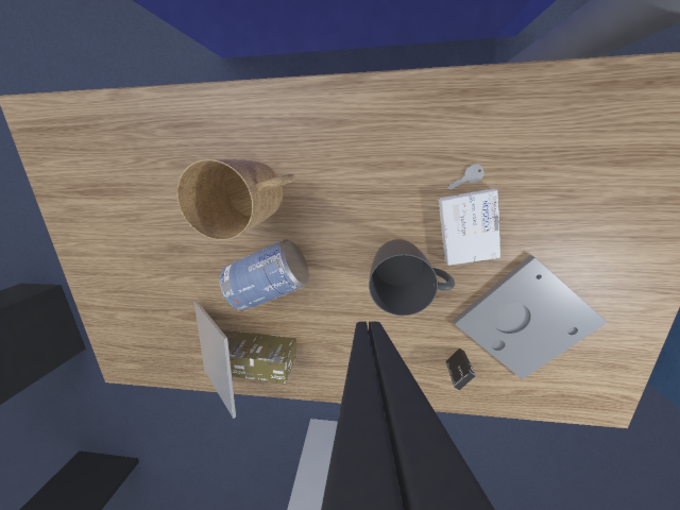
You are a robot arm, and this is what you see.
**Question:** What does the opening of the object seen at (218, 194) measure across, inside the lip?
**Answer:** 8.6 cm

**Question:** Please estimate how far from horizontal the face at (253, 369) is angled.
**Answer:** 0 deg

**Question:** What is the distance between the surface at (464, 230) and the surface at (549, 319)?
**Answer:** 19.2 cm

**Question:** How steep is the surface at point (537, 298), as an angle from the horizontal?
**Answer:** 0 deg

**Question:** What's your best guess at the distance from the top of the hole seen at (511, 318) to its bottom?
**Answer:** 0.6 cm

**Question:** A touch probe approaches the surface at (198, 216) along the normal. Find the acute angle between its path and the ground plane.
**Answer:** 0 deg

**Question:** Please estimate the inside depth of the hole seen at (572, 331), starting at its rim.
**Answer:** 0.4 cm

